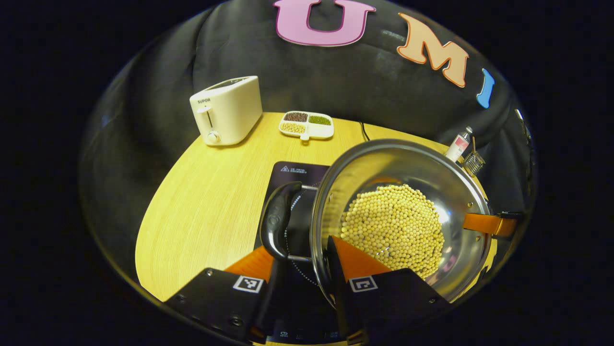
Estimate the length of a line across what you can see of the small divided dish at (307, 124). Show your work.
Real span ≈ 14.4 cm
Edges: (279, 123), (334, 129)
Span in the image = √((334 - 279)² + (129 - 123)²) = 55 px
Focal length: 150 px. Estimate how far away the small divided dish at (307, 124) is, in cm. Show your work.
Depth = focal length · real span / span in the image = 150 · 14.4 / 55 = 39.3 cm
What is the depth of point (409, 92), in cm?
33.9
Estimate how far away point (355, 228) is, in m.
0.167
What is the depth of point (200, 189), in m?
0.232
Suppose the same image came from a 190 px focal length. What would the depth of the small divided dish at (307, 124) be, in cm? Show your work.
Depth = focal length · real span / span in the image = 190 · 14.4 / 55 = 49.7 cm
